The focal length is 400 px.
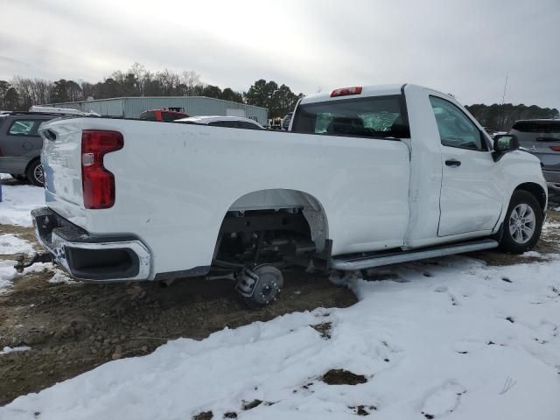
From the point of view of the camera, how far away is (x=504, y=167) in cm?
482

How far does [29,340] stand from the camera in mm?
2967

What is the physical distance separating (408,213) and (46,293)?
3.54 m

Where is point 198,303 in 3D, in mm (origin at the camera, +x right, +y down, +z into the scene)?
(-745, 848, 3670)

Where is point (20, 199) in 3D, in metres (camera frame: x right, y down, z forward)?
(-5.41, -0.23, 8.41)

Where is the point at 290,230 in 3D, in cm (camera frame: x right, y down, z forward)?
(10, 19, 378)

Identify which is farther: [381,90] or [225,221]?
[381,90]

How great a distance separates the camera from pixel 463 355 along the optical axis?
9.15 feet

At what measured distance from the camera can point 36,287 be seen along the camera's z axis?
390 cm

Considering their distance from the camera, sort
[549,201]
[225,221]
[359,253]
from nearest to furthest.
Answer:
[225,221] < [359,253] < [549,201]

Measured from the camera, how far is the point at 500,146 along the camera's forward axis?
4.62 metres

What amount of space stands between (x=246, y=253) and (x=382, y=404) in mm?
1754

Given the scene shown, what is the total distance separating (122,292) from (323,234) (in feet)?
6.39

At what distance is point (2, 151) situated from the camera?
31.0ft

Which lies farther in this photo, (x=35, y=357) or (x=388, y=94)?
(x=388, y=94)

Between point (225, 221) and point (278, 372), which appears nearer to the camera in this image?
point (278, 372)

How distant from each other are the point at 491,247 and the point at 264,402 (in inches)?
144

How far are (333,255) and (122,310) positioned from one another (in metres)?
1.91

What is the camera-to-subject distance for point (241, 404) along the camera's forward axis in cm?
230

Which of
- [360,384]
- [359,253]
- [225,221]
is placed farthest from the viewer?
[359,253]

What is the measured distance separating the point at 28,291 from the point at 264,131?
2.75 metres

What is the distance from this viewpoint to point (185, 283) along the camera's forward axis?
408 centimetres

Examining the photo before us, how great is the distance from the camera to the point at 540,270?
4.59 metres
